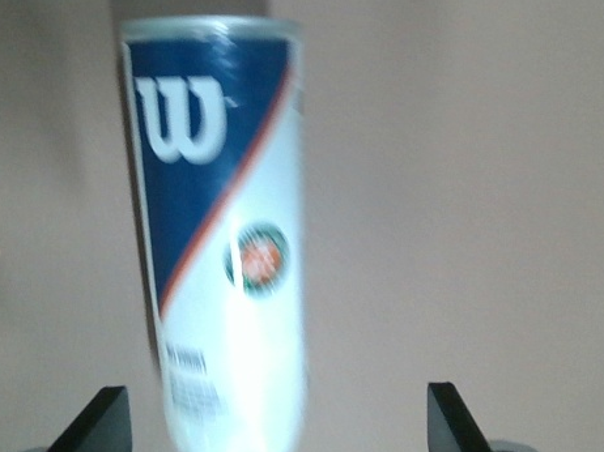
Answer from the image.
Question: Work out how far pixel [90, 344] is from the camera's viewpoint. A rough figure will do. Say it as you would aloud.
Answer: Twenty-eight centimetres.

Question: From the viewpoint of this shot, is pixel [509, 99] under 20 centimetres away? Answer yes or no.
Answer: No.

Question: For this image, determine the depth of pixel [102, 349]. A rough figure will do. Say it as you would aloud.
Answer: Twenty-eight centimetres.

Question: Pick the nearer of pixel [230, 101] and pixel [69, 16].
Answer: Pixel [230, 101].

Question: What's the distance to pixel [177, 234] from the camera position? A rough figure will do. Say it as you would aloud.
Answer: Twenty-one centimetres.

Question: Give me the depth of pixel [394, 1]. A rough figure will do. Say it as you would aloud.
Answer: Twenty-five centimetres.

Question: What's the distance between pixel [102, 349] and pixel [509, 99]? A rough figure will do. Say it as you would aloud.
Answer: Twenty-seven centimetres.

